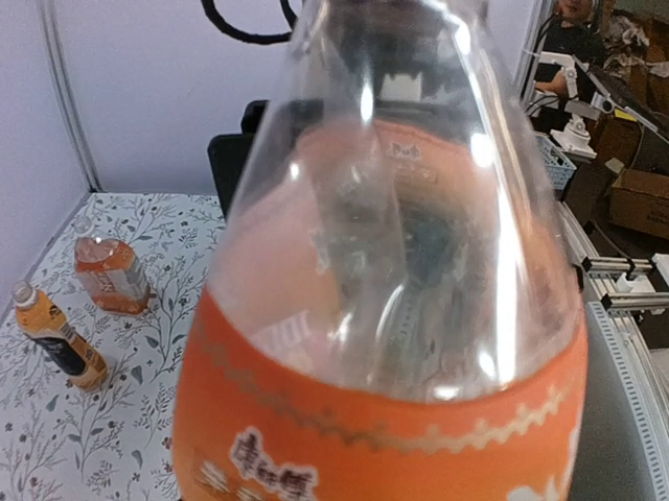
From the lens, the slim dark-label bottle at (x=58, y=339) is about 33.8 centimeters away.
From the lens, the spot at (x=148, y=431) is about 40.0 centimeters away.
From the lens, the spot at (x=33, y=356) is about 44.6 centimeters away.
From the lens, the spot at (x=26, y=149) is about 55.4 centimeters away.
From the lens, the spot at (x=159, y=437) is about 39.6 centimeters away.
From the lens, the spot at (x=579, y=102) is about 61.6 centimeters away.
